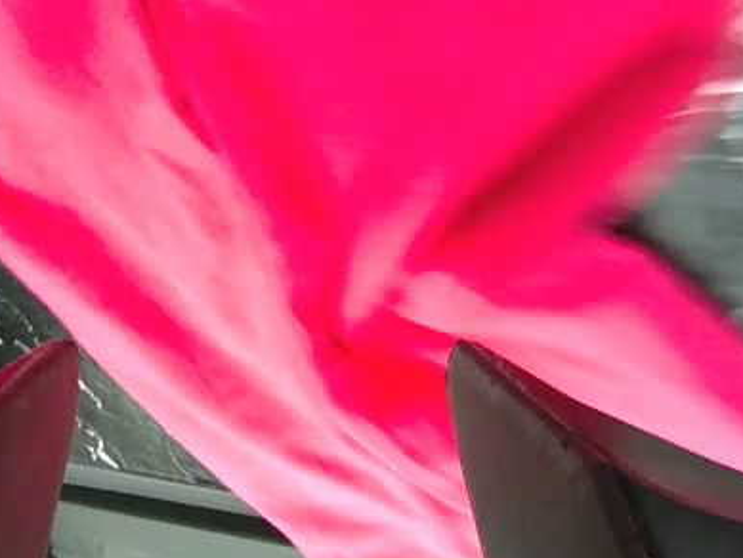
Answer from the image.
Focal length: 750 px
Right now, the red cloth at (415, 46) is 70 mm from the gripper tips.
